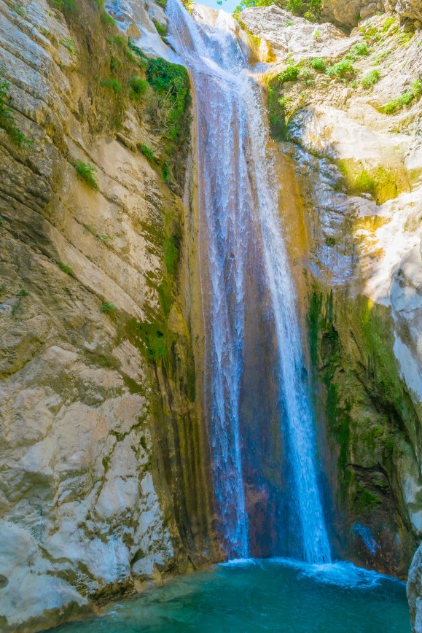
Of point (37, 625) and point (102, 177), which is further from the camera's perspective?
point (102, 177)

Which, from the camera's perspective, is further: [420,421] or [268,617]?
[420,421]

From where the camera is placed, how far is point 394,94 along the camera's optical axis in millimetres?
11496

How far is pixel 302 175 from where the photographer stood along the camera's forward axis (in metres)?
11.6

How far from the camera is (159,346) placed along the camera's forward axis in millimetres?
8348

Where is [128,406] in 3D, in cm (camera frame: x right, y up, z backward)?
(-125, -137, -731)

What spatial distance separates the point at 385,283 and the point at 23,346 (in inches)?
252

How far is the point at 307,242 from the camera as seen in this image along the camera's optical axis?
35.7 feet

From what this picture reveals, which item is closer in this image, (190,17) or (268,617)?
(268,617)

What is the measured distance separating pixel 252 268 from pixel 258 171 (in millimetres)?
2913

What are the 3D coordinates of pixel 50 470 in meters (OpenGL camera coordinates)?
(-1.96, -1.89, -5.91)

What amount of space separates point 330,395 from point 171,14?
1409 cm

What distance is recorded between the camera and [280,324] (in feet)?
33.3

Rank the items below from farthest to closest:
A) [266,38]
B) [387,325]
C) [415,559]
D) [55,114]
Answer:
1. [266,38]
2. [387,325]
3. [55,114]
4. [415,559]

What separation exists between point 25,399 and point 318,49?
44.3 ft

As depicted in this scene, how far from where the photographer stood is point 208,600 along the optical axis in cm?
641

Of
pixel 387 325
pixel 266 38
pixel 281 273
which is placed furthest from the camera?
pixel 266 38

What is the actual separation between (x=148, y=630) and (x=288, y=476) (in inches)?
161

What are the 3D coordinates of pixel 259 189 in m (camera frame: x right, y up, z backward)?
(1.20, 3.13, -11.70)

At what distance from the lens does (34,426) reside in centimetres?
595

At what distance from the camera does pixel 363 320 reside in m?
9.22

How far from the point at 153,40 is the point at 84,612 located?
13.4 metres

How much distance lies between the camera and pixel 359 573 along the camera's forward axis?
7.87 meters
